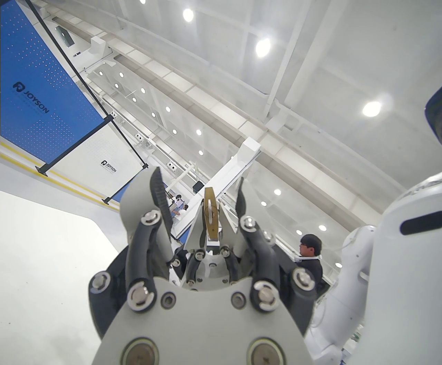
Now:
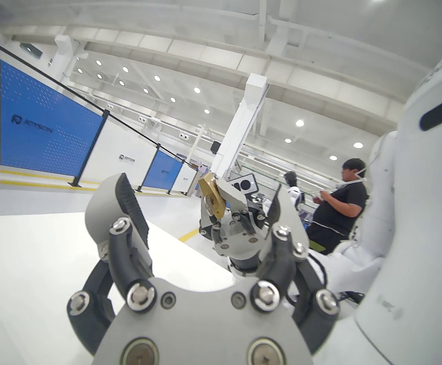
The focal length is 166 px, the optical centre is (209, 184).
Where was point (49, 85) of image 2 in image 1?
[67, 72]
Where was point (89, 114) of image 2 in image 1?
[93, 112]
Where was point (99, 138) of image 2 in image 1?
[90, 136]
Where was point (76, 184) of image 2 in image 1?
[43, 172]
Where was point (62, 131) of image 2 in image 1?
[57, 116]
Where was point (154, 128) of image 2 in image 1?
[147, 148]
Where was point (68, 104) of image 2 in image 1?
[77, 95]
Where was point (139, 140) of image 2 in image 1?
[129, 153]
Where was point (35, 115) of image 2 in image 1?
[39, 91]
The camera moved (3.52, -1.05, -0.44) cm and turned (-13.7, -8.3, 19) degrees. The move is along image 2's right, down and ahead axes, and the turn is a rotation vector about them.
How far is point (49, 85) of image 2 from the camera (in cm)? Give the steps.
Match in image 1: (67, 72)
Lens distortion: too large to triangulate
Estimated depth ≈ 152.7 cm
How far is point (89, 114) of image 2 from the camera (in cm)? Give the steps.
Match in image 1: (93, 112)
Lens distortion: small
Without the rotation = (93, 112) rotated by (13.7, 8.3, -19) degrees = (93, 111)
Parallax in x = 93 - 89 = 4 px, too small to triangulate
Estimated depth ≈ 202.5 cm
